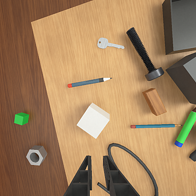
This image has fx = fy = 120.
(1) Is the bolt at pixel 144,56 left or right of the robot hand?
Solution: right
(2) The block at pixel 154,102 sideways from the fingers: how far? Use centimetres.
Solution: right by 11.0
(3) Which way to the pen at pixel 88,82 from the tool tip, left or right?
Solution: left
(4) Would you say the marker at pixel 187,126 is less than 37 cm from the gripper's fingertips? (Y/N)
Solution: Y
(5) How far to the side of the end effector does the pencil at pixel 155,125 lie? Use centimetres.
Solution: right by 12.3
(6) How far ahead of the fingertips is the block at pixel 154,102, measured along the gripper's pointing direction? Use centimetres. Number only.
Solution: 9.3
